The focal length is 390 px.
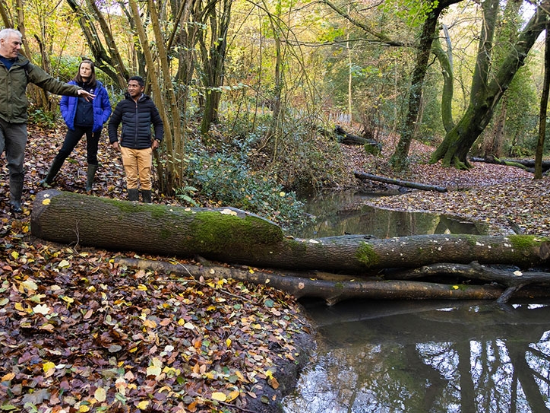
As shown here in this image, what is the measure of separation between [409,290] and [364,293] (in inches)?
28.9

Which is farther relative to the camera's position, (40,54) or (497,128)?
(497,128)

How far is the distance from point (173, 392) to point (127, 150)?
13.3ft

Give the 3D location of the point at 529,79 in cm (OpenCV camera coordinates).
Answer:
(1784, -894, 2875)

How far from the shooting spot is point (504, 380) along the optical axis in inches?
161

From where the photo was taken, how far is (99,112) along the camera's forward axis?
19.8 ft

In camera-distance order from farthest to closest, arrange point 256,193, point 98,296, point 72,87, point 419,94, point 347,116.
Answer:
point 347,116 → point 419,94 → point 256,193 → point 72,87 → point 98,296

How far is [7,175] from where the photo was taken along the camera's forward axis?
605 cm

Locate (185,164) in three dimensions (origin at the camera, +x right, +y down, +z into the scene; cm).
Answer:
(-178, -83, 770)

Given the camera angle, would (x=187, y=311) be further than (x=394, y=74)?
No

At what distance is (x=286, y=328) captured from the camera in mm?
4629

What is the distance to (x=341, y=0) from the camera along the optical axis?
1641 centimetres

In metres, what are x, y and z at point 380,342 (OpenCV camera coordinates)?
(1.24, 1.60, 4.68)

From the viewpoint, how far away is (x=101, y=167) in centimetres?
776

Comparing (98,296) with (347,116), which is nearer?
(98,296)

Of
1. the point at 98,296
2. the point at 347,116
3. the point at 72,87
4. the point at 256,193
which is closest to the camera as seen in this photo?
the point at 98,296

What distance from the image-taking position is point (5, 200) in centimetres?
519

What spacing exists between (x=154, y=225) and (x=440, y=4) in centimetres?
1434

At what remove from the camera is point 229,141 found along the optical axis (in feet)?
41.8

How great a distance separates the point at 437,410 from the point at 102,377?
287 cm

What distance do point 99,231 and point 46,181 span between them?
2156 mm

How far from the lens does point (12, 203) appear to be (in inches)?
195

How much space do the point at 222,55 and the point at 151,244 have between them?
9949 mm
